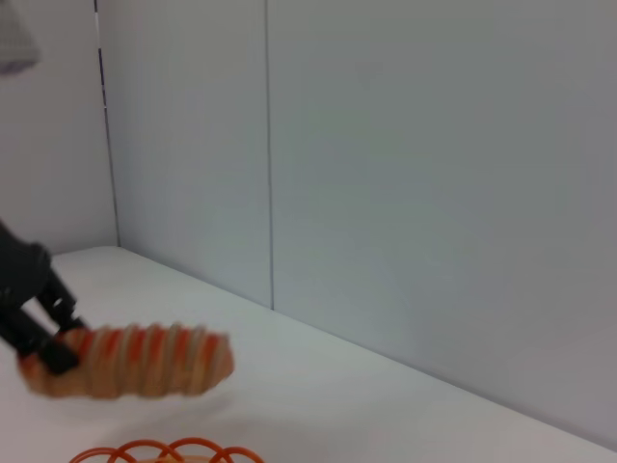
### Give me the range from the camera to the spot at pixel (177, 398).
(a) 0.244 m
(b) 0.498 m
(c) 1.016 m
(b)

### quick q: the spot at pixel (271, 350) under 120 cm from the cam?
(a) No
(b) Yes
(b)

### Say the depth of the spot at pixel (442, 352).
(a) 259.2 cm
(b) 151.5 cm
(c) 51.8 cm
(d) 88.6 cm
(c)

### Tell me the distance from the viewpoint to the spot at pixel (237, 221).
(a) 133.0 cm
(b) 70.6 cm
(b)

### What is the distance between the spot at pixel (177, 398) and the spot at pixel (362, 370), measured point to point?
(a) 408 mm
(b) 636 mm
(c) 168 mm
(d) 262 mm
(c)

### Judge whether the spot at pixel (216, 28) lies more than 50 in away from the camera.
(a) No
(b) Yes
(a)

